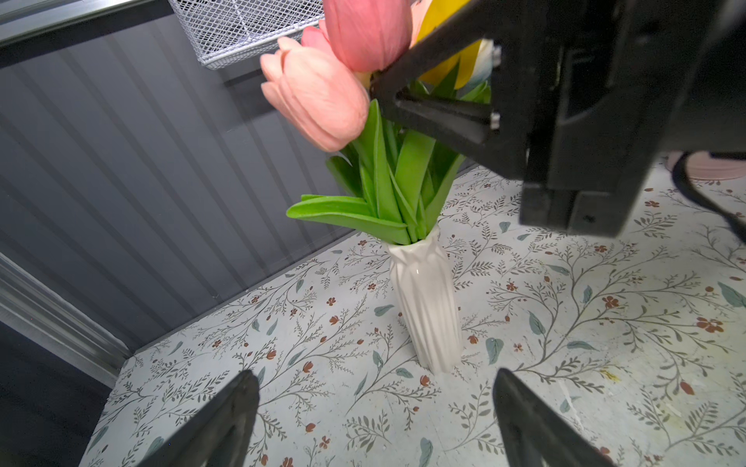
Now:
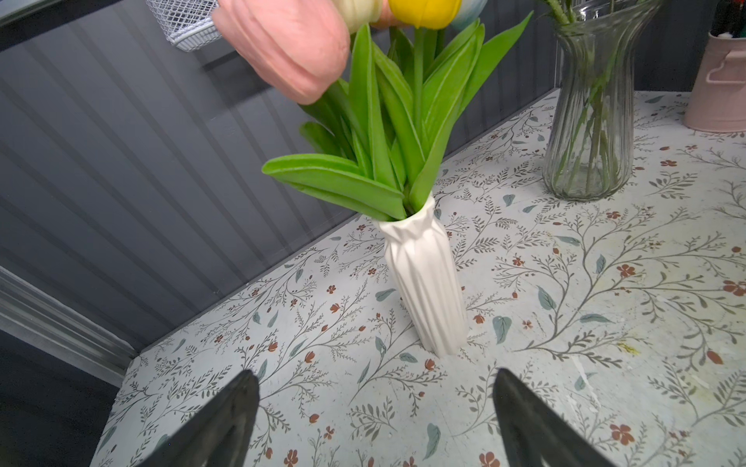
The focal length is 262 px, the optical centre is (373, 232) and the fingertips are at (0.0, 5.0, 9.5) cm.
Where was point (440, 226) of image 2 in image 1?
[442, 250]
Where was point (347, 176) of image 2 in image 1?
[358, 218]
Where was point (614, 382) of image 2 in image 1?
[596, 406]
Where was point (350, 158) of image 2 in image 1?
[361, 196]
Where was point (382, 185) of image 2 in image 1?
[388, 222]
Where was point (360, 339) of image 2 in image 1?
[358, 352]
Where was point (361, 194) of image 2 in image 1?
[370, 229]
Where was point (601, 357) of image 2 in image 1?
[585, 382]
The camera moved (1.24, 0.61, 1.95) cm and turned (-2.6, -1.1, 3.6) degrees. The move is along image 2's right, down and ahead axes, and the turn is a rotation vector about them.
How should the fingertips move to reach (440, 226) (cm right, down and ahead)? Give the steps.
Same point in image 1: (442, 250)
Lens distortion: small
Corrected for the turn = (442, 250) rotated by (2.6, 1.1, -3.6) degrees = (448, 234)
Disparity in x = 448 − 440 = 8 px, too small to triangulate
Depth ≈ 21.8 cm
Right of the camera = (x − centre x) × depth ÷ focal length = (440 − 373) × 21.8 ÷ 262 = 5.6 cm
Down from the camera = (y − centre y) × depth ÷ focal length = (226 − 232) × 21.8 ÷ 262 = -0.5 cm
From the fingertips = (right, down, depth) − fingertips = (5.6, -0.5, 21.8) − (0.0, 5.0, 9.5) = (5.6, -5.5, 12.3) cm
If I closed now, would that point be between the fingertips? no
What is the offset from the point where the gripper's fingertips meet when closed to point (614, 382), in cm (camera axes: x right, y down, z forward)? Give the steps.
Same point in image 1: (596, 406)
Lens distortion: small
Corrected for the turn = (596, 406) rotated by (2.6, 1.1, -3.6) degrees = (609, 378)
Disparity in x = 609 − 614 = -5 px, too small to triangulate
Depth ≈ 22.6 cm
Right of the camera ≈ 21.0 cm
Down from the camera ≈ 12.1 cm
From the fingertips = (right, down, depth) − fingertips = (21.0, 12.1, 22.6) − (0.0, 5.0, 9.5) = (21.0, 7.1, 13.1) cm
If I closed now, would that point be between the fingertips? no
